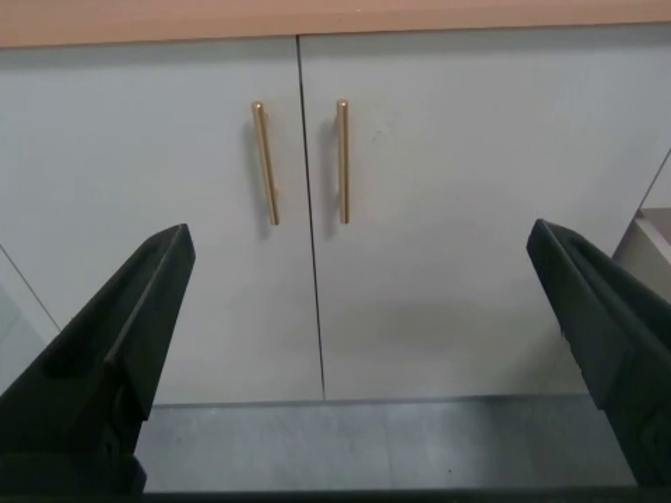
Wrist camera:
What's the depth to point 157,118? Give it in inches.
Approx. 16.8 inches.
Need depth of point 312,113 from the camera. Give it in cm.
Approx. 43.3 centimetres.
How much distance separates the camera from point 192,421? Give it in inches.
Approx. 34.0 inches.
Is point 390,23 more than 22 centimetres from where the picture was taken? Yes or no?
Yes.
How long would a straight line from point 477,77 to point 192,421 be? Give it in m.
Approx. 0.769 metres.
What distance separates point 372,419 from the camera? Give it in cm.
Approx. 86.9 centimetres.
